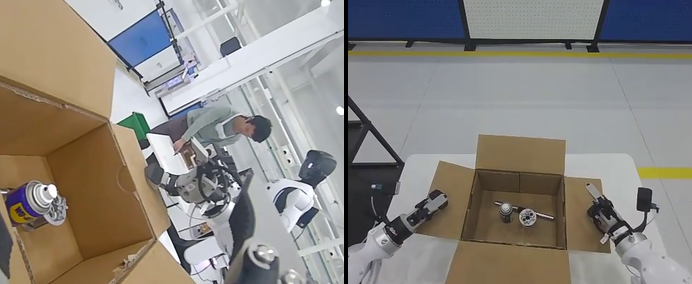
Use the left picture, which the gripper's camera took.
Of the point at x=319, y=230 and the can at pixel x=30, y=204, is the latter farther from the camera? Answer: No
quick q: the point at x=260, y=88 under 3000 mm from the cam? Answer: No
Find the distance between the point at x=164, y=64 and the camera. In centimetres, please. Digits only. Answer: 569.0
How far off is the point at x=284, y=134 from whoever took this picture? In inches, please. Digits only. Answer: 274.1
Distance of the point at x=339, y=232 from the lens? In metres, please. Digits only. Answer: 6.364
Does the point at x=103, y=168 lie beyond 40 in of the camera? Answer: No
